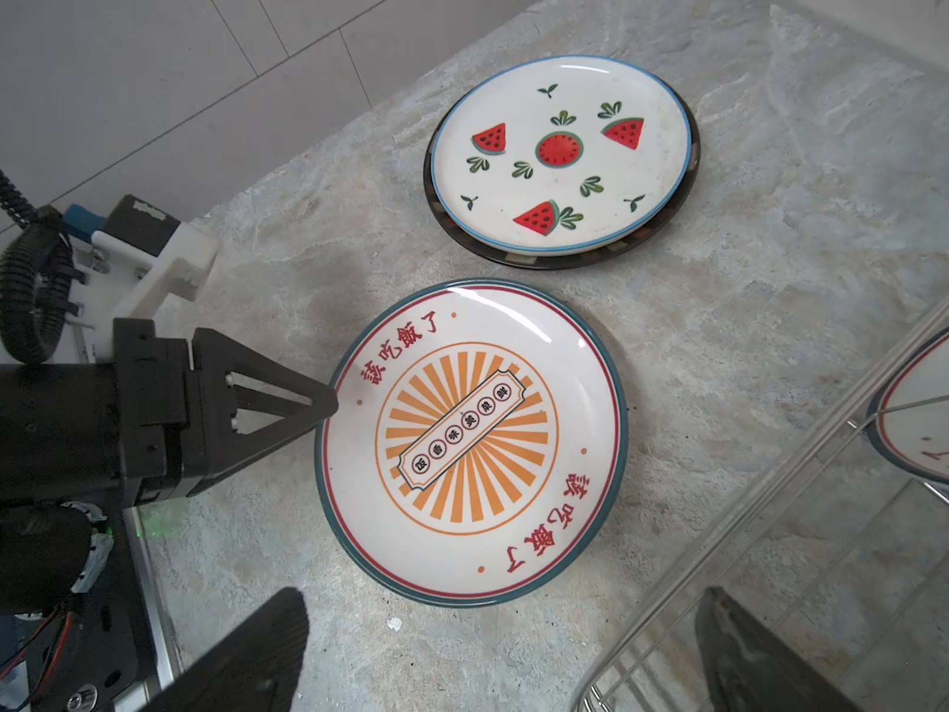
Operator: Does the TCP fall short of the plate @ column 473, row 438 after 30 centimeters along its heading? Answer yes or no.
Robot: no
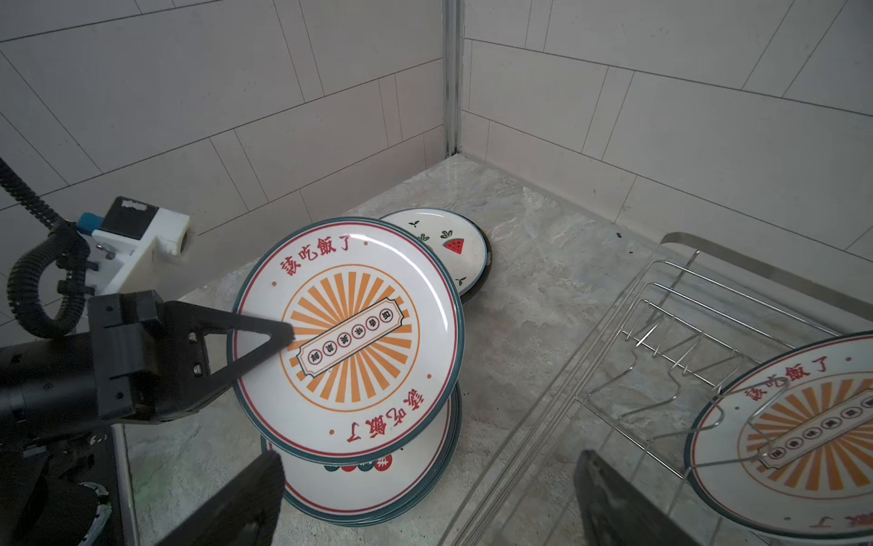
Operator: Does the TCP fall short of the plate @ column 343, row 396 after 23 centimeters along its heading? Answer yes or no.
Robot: no
